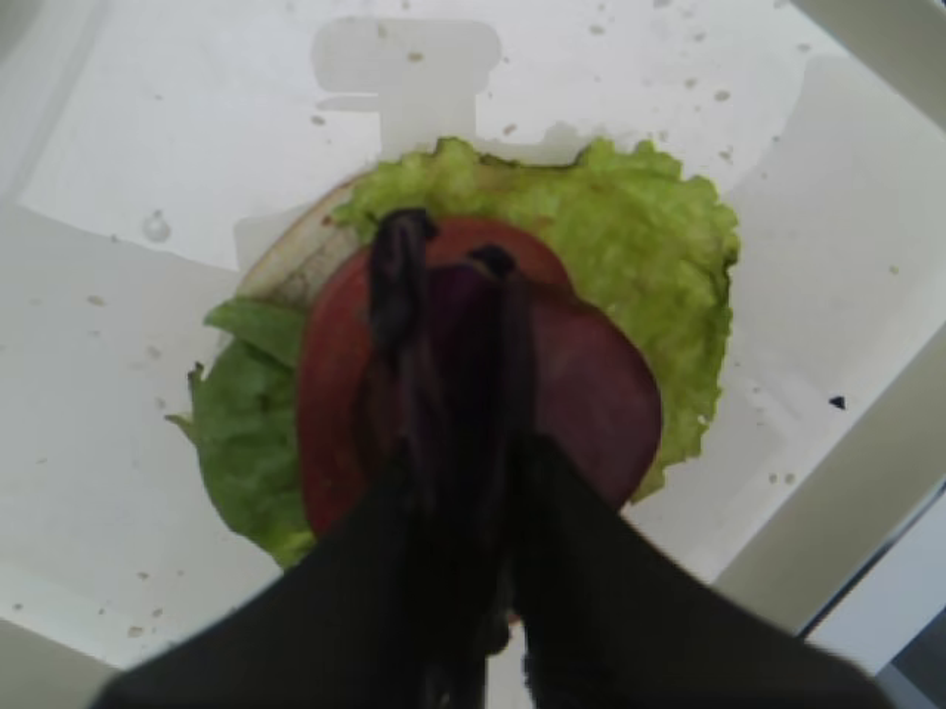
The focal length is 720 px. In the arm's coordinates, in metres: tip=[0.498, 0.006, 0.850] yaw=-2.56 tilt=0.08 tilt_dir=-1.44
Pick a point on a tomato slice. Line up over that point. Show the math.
Tomato slice: at (346, 420)
Going straight down, the gripper lands at: (480, 487)
Offset right in the image: about -0.025 m
Offset up in the image: about 0.004 m
Image right, in the arm's axes = (cos(yaw), sin(yaw)) = (cos(-2.56), sin(-2.56)) = (-0.836, -0.549)
Image up, in the arm's axes = (-sin(yaw), cos(yaw)) = (0.549, -0.836)
Move = offset right * image right + offset up * image up = -0.025 * (-0.836, -0.549) + 0.004 * (0.549, -0.836) = (0.023, 0.010) m
New position = tip + move = (0.498, 0.006) + (0.023, 0.010) = (0.521, 0.016) m
Distance to move = sqrt(0.023^2 + 0.010^2) = 0.025 m
Lined up before the move (within 0.02 m)? 0.025 >= 0.02, so no
